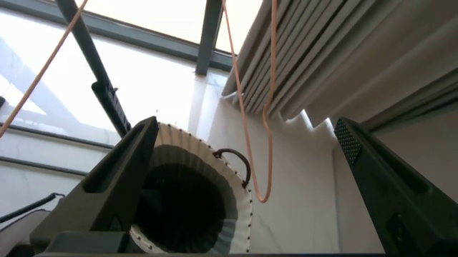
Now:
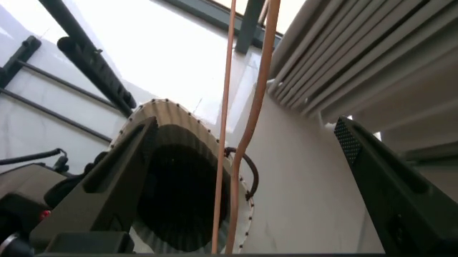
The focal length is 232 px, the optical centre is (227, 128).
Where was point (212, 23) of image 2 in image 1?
[171, 54]
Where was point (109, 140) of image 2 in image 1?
hidden
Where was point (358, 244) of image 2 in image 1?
[338, 214]
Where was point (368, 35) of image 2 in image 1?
[302, 43]
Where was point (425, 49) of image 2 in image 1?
[342, 47]
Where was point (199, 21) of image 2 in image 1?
[160, 54]
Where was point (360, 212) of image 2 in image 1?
[332, 187]
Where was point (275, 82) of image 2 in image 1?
[237, 94]
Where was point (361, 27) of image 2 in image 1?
[295, 39]
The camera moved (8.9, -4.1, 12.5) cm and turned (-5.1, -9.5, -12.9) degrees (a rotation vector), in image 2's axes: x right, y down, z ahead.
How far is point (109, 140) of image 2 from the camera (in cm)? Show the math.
Same point in image 1: hidden, so can't triangulate
Estimated depth ≈ 99.1 cm
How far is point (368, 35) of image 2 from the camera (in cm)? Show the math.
Same point in image 1: (302, 43)
Lens distortion: small
Corrected for the turn = (302, 43) rotated by (5.1, 9.5, 12.9) degrees = (373, 37)
Parallax in x = 373 - 368 = 5 px, too small to triangulate
Estimated depth ≈ 63.2 cm
